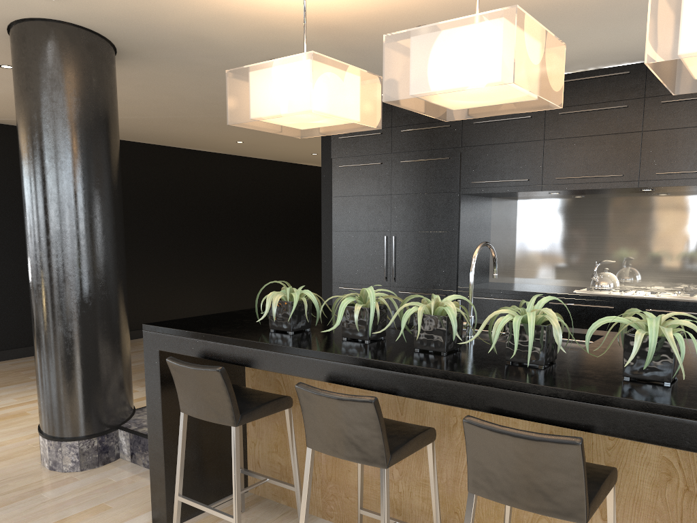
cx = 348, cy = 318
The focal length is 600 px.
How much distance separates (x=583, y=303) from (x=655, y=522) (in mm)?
2754

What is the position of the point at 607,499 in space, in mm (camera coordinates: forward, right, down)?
(2072, 893, 622)

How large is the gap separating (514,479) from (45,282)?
3.09 metres

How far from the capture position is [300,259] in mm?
11254

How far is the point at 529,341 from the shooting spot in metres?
2.02

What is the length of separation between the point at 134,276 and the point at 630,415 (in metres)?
7.79

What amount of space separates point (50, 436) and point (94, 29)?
2.54 metres

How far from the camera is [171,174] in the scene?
8.79 m

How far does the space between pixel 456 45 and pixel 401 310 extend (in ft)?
3.30

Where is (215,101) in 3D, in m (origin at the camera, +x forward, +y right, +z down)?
(5.66, -1.25, -2.05)

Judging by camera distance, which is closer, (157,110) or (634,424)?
(634,424)

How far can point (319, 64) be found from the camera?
8.58 feet

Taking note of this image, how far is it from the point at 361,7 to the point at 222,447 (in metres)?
2.54

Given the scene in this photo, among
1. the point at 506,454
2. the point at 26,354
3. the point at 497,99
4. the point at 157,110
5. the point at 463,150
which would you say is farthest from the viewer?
the point at 26,354

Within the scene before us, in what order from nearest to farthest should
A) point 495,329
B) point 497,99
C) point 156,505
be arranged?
1. point 495,329
2. point 497,99
3. point 156,505

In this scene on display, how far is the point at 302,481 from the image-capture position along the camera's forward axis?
10.8 feet

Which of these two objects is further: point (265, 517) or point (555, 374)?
point (265, 517)

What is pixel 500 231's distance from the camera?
580cm

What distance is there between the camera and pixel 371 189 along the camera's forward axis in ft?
19.0

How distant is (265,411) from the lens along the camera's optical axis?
9.14 feet

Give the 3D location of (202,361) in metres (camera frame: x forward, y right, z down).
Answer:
(3.20, -0.78, 0.23)

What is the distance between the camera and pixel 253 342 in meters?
2.56
